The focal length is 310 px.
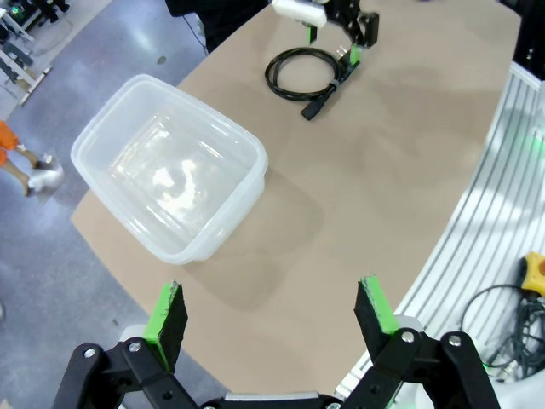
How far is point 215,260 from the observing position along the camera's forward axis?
48.6cm

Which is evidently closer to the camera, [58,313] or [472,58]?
[472,58]

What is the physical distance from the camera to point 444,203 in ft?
1.504

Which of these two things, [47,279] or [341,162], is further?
[47,279]

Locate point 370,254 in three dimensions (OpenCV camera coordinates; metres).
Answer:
(0.151, 0.068, 0.453)

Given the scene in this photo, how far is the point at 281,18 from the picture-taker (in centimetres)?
65.1

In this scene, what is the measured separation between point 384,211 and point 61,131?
7.764ft

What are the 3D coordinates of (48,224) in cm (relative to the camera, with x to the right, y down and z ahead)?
(-147.9, 9.8, 166.9)

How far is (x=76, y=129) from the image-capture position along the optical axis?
1.886 metres

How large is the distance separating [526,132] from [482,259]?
401 millimetres

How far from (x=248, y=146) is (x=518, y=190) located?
644 mm

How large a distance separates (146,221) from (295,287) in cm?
27.5

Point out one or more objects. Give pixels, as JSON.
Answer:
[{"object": "cable", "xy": [308, 75]}]

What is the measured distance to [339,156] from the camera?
0.511 m

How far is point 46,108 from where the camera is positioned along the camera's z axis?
206.6cm

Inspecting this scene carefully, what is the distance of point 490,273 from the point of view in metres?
0.536

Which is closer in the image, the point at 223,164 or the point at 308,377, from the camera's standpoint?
the point at 308,377

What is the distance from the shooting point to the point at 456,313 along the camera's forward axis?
0.527 m
